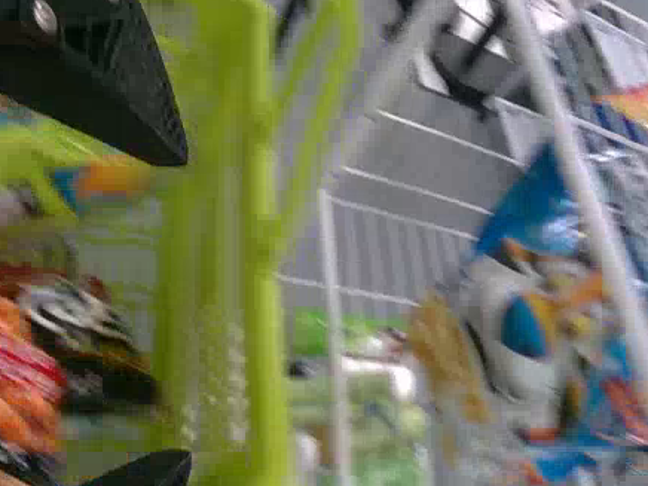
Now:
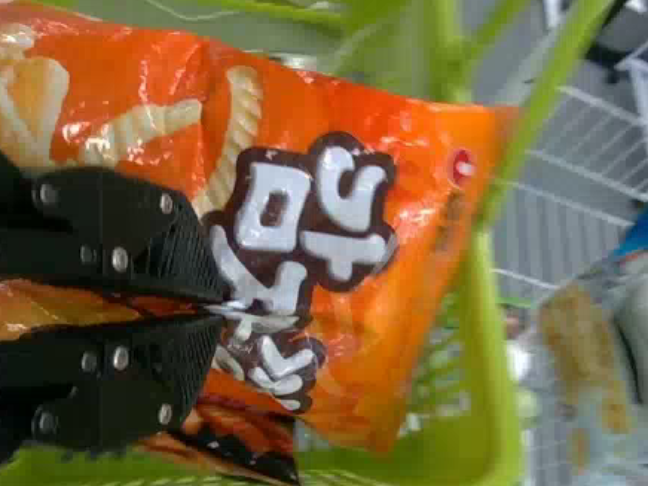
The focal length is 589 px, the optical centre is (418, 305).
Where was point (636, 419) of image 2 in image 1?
[491, 406]
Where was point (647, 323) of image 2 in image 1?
[490, 320]
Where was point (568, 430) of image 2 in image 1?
[441, 431]
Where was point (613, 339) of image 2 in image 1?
[465, 339]
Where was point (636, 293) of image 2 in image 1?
[480, 296]
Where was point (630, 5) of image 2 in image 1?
[490, 50]
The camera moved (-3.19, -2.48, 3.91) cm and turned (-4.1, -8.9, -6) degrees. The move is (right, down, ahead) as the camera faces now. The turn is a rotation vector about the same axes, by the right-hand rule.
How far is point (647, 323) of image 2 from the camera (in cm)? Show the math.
In image 1: (490, 320)
Lens distortion: small
Corrected for the turn = (490, 320) rotated by (4.1, 8.9, 6) degrees = (586, 290)
Parallax in x = 586 - 647 = -61 px
Pixels from centre = 586 - 418 = 168 px
Depth = (focal length · move right - pixels from centre · move ahead) / parallax = (589 · (-3.19) - 168 · 3.91) / (-61) = (-1878.91 - 656.88) / (-61) = -2535.79 / (-61) = 41.6 cm
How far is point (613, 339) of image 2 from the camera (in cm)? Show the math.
In image 1: (465, 339)
Lens distortion: small
Corrected for the turn = (465, 339) rotated by (4.1, 8.9, 6) degrees = (557, 307)
Parallax in x = 557 - 613 = -56 px
Pixels from centre = 557 - 418 = 139 px
Depth = (focal length · move right - pixels from centre · move ahead) / parallax = (589 · (-3.19) - 139 · 3.91) / (-56) = (-1878.91 - 543.49) / (-56) = -2422.4 / (-56) = 43.3 cm
